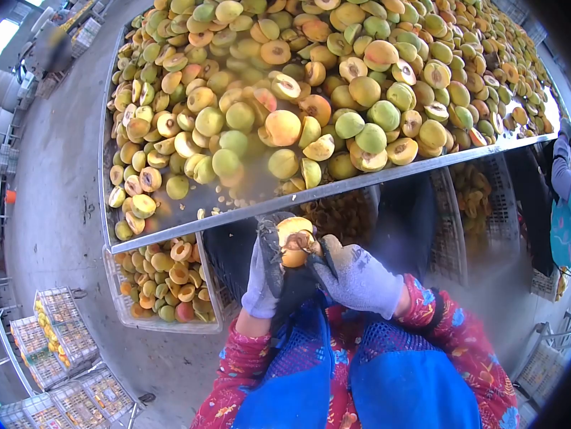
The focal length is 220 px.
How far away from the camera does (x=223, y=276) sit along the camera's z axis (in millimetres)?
494

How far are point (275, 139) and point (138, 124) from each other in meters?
0.350

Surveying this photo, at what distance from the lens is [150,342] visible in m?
0.901

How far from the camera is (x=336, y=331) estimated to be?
298 mm

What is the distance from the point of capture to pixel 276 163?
410 mm

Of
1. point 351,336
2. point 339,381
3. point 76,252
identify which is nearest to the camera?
point 339,381

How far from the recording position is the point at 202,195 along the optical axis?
0.474 meters

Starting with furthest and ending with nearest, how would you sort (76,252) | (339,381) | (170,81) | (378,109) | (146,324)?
(76,252), (146,324), (170,81), (378,109), (339,381)

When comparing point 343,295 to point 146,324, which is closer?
point 343,295

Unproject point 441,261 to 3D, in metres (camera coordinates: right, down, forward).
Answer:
(0.604, 0.173, 0.670)

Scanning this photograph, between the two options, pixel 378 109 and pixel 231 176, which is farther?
pixel 231 176

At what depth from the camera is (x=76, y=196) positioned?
3.376ft

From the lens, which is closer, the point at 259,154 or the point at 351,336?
the point at 351,336

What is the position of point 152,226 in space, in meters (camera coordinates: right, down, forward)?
(-0.343, 0.031, 0.492)

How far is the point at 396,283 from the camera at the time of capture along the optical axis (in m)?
0.259

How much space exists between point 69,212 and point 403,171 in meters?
1.941

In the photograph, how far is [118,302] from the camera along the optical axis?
66.0cm

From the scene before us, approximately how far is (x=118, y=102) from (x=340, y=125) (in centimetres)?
60.4

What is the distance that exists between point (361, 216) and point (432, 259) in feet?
1.372

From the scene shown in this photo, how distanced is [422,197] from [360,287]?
0.318 meters

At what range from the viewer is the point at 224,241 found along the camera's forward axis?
482 millimetres

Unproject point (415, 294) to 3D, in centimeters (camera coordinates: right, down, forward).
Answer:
(18.5, 11.0, 25.3)

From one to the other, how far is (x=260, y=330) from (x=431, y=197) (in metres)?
0.466
